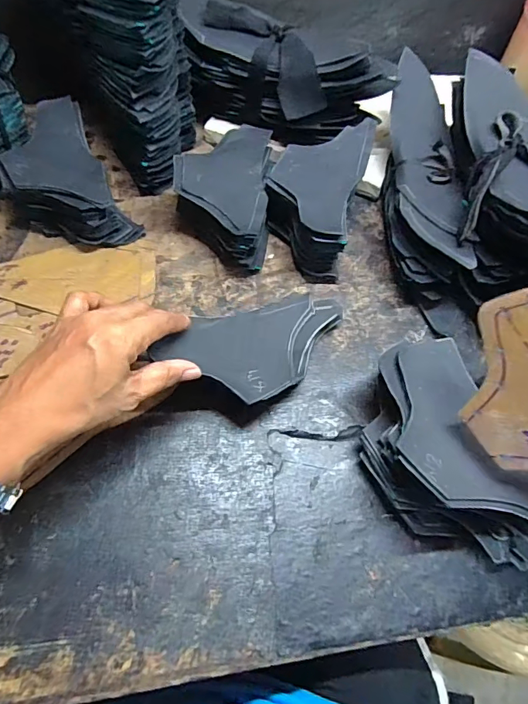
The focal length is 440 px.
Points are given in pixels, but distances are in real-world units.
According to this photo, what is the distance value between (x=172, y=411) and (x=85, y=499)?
0.09 metres

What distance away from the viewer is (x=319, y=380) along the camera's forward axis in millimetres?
402

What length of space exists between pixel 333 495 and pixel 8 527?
243mm

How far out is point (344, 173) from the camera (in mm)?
438

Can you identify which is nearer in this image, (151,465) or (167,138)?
(151,465)

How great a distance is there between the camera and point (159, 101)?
41.6cm

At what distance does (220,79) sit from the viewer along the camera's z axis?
0.48 meters

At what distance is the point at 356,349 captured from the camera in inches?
16.66

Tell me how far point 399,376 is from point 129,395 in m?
0.20

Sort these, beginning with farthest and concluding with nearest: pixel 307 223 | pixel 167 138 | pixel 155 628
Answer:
pixel 167 138
pixel 307 223
pixel 155 628

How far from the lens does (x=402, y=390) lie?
34.2 centimetres

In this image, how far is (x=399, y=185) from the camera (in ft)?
1.47

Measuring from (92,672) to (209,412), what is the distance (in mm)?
191

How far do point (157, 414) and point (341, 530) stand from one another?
17.3 centimetres

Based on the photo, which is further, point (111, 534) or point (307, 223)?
point (307, 223)

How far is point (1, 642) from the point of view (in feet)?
0.93

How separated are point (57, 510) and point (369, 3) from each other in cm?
66.5

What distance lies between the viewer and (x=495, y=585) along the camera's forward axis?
1.097 ft

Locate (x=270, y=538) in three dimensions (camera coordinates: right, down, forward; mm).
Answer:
(4, 139, 334)

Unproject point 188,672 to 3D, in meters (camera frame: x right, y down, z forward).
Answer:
(-0.049, 0.207, 0.289)

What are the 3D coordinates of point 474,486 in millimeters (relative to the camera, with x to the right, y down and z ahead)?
(143, 91, 309)

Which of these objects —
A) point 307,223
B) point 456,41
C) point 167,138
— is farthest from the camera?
point 456,41

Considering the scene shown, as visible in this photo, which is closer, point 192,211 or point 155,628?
point 155,628
